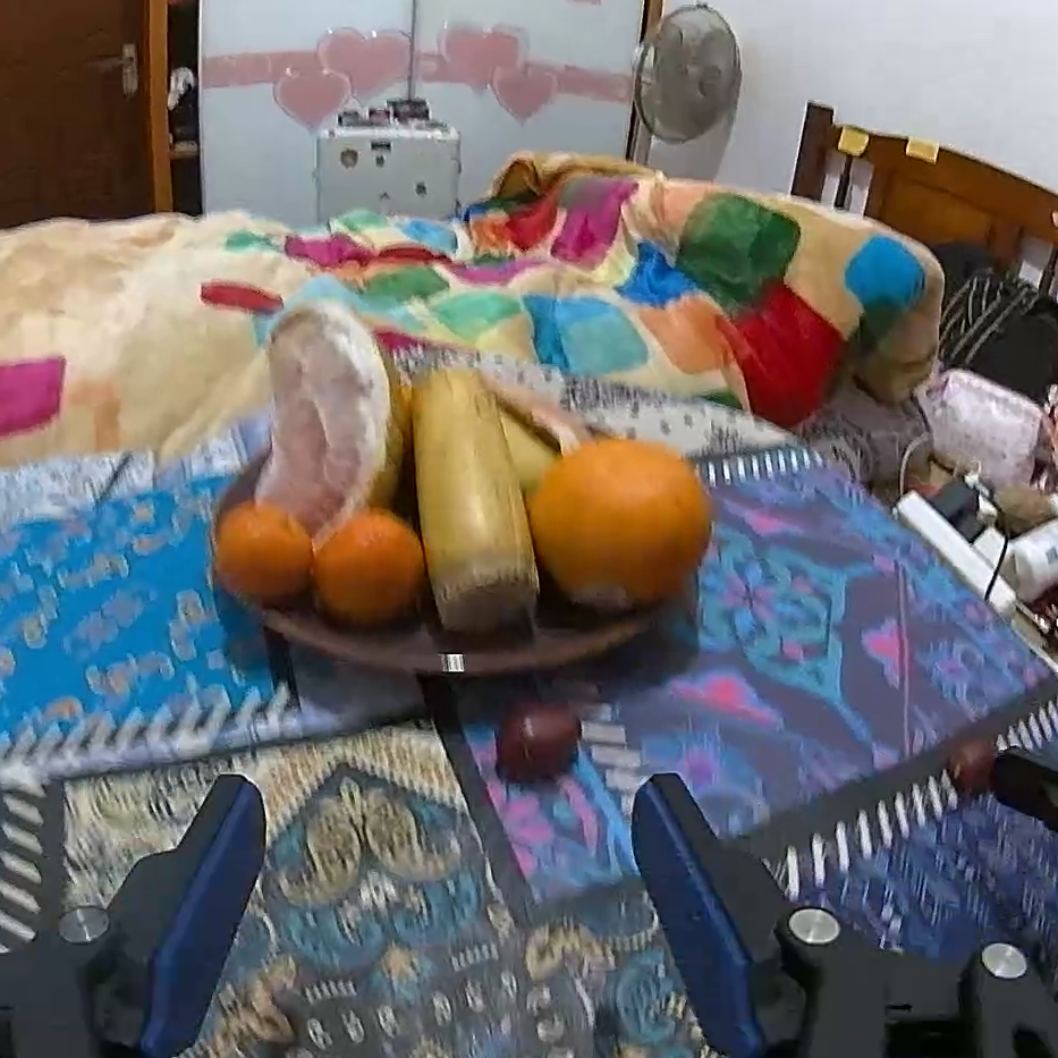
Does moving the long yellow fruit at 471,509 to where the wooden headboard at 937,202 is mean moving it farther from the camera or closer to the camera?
farther

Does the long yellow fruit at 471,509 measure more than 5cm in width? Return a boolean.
false

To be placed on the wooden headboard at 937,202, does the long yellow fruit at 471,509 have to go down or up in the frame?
up

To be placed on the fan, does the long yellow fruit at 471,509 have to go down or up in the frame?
up

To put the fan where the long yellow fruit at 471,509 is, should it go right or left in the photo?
left

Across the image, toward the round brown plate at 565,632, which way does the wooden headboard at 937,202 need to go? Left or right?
left

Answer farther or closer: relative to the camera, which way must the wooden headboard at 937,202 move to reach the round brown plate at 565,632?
closer

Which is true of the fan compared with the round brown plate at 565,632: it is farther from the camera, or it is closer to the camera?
farther

